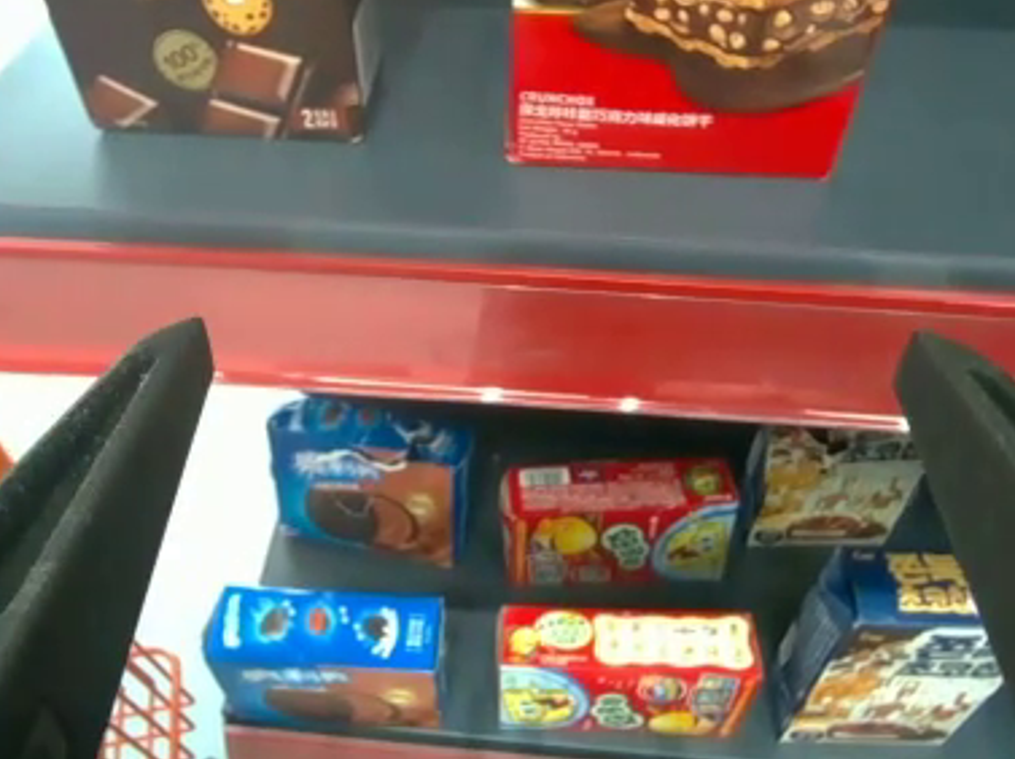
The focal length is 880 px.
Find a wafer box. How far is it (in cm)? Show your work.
Position in the image: (701, 20)
Opposite edges: (513, 35), (874, 46)
Size in the image = sqrt((874 - 513)^2 + (46 - 35)^2) = 361 px
Physical size ≈ 9.1 cm
Distance from the camera = focal length * physical size / size in the image = 880 * 9.1 / 361 = 22.2 cm
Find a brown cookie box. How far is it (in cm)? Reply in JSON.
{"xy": [216, 47], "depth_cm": 24.9}
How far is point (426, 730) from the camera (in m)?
0.537
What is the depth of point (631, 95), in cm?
23.8
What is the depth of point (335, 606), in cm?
51.5
